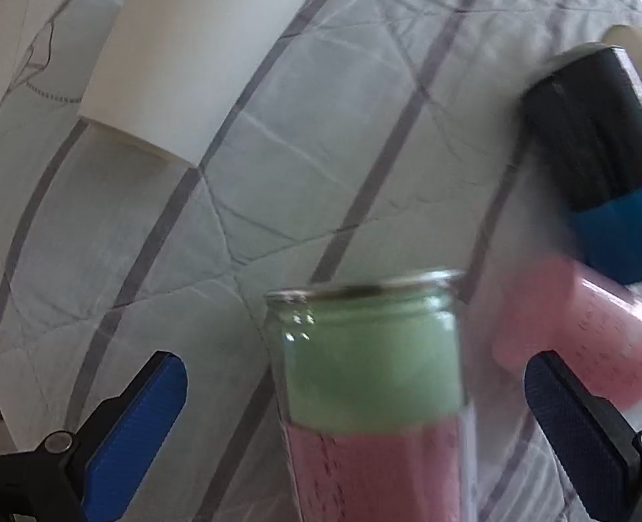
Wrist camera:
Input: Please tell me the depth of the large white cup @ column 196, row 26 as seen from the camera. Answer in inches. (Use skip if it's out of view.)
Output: 4.5
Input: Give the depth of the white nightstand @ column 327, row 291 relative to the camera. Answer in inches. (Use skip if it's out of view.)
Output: skip
